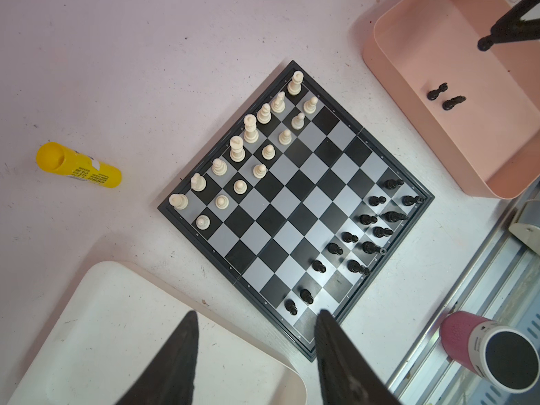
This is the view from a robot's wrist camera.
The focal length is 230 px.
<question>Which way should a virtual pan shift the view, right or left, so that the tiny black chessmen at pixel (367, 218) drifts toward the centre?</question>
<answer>right</answer>
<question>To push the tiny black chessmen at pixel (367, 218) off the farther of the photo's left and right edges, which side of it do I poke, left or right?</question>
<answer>right</answer>
